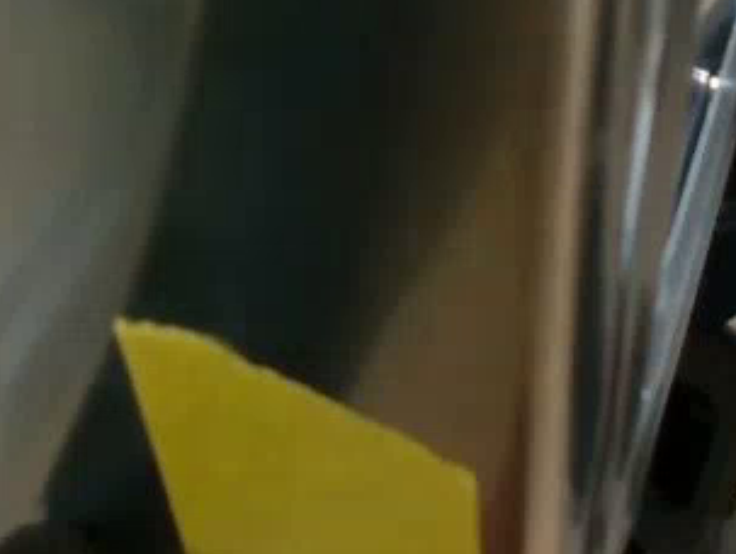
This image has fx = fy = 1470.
**Would you say the point at (572, 363) or the point at (717, 144) is farther from the camera?**
point at (717, 144)

**What is the distance between the camera and the point at (426, 346) in mm? A rough figure will do. Leave out the unit.**
89

**What depth would a depth sensor at the camera report for the point at (205, 64) in mm? A rough figure will do. Leave out the unit.**
81

**What depth does the camera see the point at (212, 326) at in mm? A rough figure will do. Leave out the unit.**
95

**How far away does the point at (278, 205) sit from the point where this was shot in mm? A rough figure will do. Leave out the unit.**
86

**the point at (467, 52) further than 200 millimetres from cam
Write 1 for yes and 0 for no.**
0

**How far would I have to move to get from the point at (572, 363) to the point at (426, 346) in a straight line in mm? A rough figure will do. Leave out the unit.**
9

